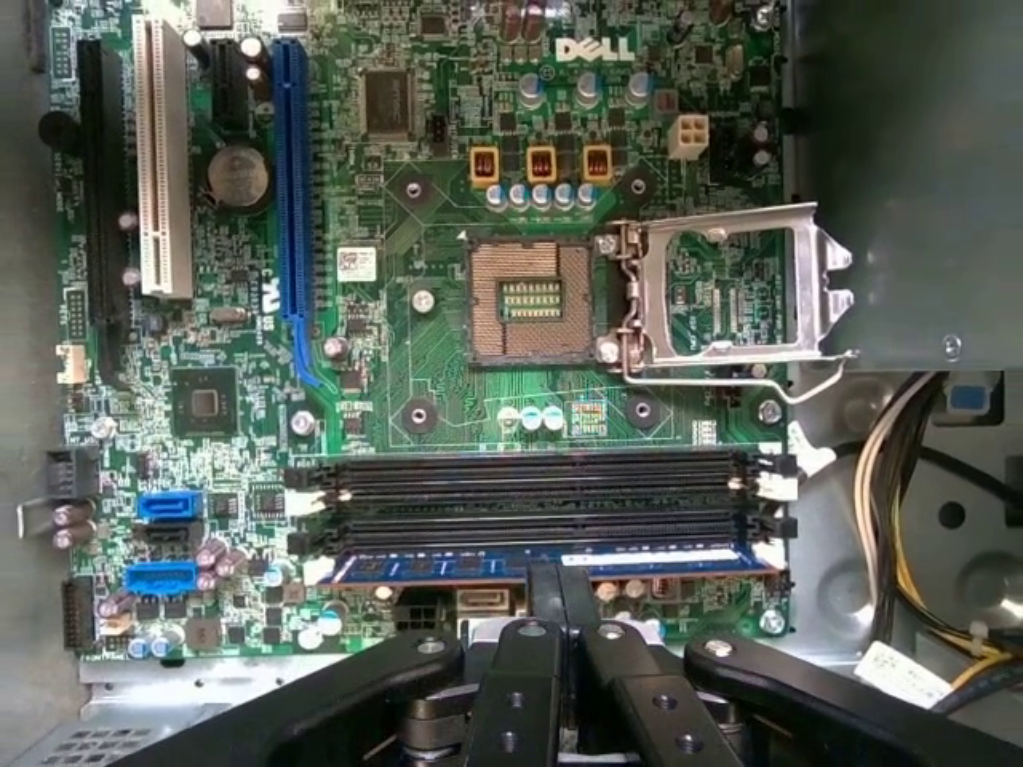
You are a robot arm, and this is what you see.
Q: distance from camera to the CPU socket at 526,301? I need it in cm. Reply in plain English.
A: The CPU socket at 526,301 sits 21.1 cm from the camera.
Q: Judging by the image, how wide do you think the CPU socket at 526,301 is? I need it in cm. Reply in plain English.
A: The estimated width of the CPU socket at 526,301 is 4.1 cm.
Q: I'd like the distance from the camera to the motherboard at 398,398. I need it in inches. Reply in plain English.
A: In camera coordinates, the motherboard at 398,398 has a depth of 8.4 in.
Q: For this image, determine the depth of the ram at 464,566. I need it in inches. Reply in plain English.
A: Measured from the camera, the ram at 464,566 is 7.8 in away.
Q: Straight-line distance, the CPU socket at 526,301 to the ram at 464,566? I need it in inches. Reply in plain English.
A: Straight-line distance, the CPU socket at 526,301 to the ram at 464,566: 3.5 in.
